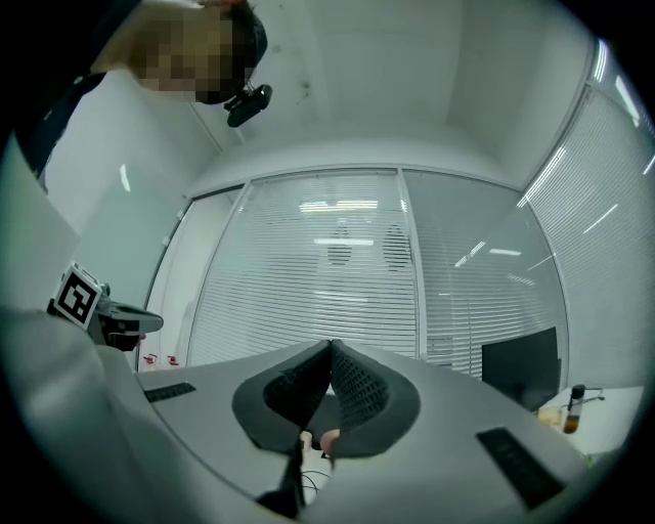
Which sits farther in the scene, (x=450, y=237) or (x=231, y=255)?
(x=231, y=255)

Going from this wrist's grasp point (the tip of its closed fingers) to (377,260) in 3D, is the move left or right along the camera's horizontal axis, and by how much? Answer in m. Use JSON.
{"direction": "right", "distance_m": 0.245}

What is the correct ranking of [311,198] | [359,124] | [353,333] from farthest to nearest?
1. [359,124]
2. [311,198]
3. [353,333]

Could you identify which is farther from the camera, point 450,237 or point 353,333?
point 450,237

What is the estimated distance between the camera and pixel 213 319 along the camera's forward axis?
0.778 metres

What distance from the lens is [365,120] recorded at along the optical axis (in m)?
1.501

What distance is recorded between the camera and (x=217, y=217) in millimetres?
1258

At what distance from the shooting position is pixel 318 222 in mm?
954

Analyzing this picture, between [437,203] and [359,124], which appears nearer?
[437,203]

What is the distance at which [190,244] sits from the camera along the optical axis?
46.84 inches

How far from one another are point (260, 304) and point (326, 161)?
1210 millimetres

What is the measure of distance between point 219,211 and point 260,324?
4.071 feet

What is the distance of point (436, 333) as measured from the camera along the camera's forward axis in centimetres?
58.5

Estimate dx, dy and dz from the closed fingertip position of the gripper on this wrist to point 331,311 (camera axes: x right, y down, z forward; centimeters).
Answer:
(0.6, 17.5, 60.9)

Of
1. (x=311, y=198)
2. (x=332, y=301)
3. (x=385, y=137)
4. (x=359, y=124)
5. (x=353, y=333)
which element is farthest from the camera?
(x=359, y=124)

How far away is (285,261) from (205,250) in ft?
2.765

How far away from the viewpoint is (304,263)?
845 mm

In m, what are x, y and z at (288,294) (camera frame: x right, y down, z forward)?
(-0.224, 0.160, 0.783)

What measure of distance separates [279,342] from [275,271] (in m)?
0.380

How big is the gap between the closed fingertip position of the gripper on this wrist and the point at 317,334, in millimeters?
636

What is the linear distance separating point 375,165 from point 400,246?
0.722m

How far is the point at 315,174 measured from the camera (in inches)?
45.90

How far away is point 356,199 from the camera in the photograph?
3.260ft

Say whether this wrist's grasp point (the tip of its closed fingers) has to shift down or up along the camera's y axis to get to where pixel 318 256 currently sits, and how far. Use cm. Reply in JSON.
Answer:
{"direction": "up", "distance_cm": 9.2}

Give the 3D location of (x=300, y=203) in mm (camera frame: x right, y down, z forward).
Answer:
(-220, -431, 1055)

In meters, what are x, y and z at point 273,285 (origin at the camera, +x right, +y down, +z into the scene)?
(-0.315, 0.118, 0.818)

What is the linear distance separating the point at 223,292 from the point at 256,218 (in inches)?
22.41
